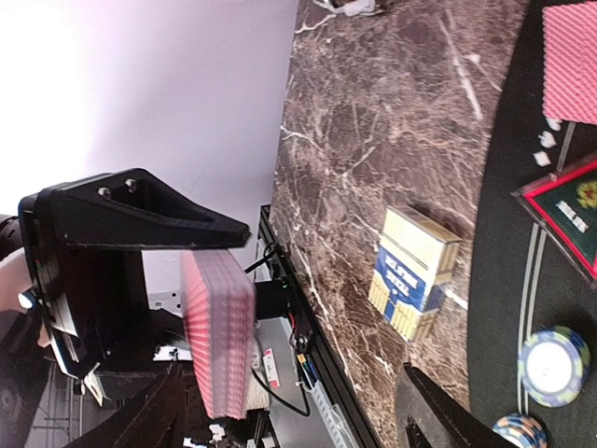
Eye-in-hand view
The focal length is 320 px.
closest between the spot at pixel <515, 27> and the spot at pixel <416, 301>	spot at pixel <515, 27>
proximity winner the spot at pixel <448, 314> vs the spot at pixel <475, 38>	spot at pixel <475, 38>
the spot at pixel <212, 280> distance from viewpoint (centimetres)	9.9
the spot at pixel <226, 63> distance from lens (centimetres)	48.0
camera-to-spot at pixel <13, 274> distance (centimetres)	10.6
